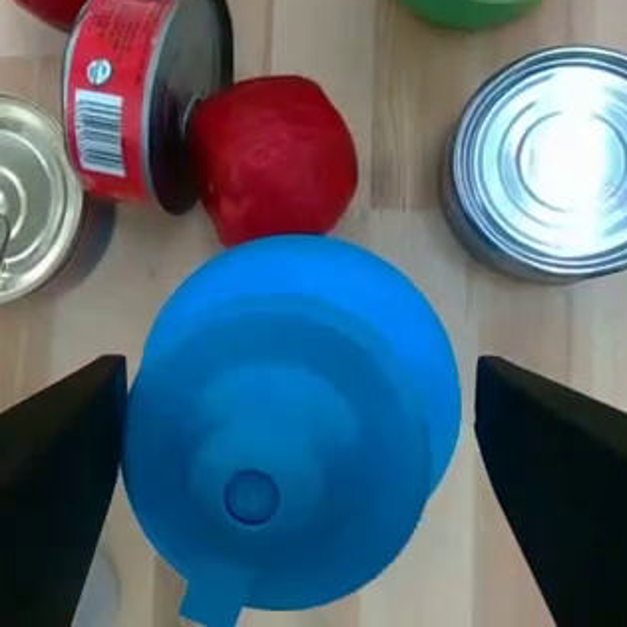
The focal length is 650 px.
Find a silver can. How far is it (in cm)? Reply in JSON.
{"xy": [576, 162], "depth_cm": 22.5}
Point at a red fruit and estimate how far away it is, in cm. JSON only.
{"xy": [275, 154], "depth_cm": 21.0}
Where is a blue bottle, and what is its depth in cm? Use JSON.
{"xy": [287, 417], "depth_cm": 8.6}
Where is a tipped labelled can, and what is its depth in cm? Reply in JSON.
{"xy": [134, 88], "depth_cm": 20.3}
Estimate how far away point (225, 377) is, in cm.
8.9
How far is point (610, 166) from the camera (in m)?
0.22
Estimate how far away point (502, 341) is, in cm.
25.7
